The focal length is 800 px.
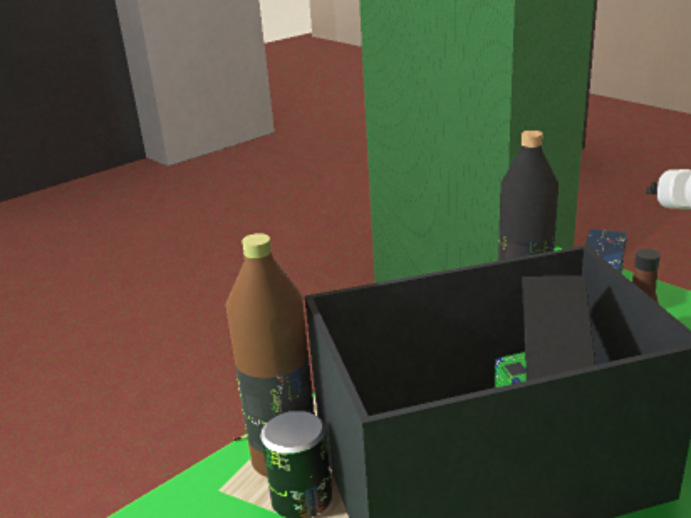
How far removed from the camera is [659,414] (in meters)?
0.846

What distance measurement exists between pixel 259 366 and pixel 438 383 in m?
0.268

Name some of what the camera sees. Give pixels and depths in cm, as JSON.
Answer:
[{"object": "can", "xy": [297, 465], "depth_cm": 89.7}, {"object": "bottle", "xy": [267, 344], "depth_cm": 91.6}]

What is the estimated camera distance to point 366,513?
2.656 ft

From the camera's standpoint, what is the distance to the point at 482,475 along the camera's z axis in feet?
2.672

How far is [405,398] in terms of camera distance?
3.502 ft

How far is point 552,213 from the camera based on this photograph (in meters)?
1.203

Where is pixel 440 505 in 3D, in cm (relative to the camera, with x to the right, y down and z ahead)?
(9.8, 25.6, 81.8)

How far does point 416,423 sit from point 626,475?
28.5 cm

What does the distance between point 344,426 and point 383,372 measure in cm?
20.1

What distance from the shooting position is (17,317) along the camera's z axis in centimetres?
269.8

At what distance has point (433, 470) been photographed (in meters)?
0.794

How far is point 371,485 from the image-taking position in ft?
2.562

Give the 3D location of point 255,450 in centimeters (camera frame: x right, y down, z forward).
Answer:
(-11.1, 23.8, 100.0)
